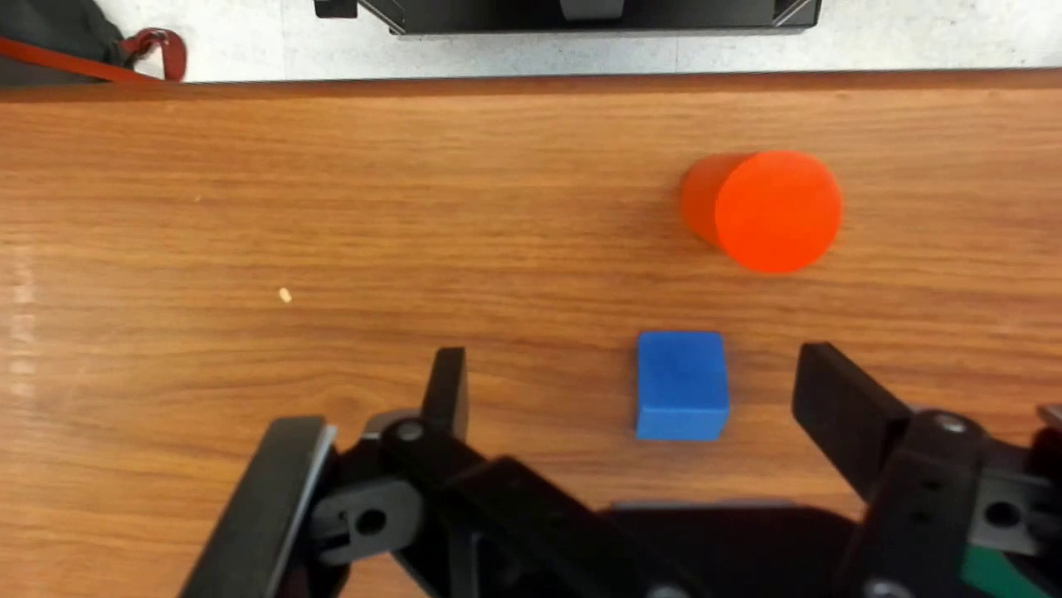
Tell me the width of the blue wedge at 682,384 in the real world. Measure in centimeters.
3.0 centimeters
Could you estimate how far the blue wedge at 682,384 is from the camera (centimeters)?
20.5 centimeters
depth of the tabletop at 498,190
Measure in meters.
0.216 meters
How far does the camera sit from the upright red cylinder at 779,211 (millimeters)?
147 millimeters
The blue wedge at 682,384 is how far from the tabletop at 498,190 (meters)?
0.093 meters
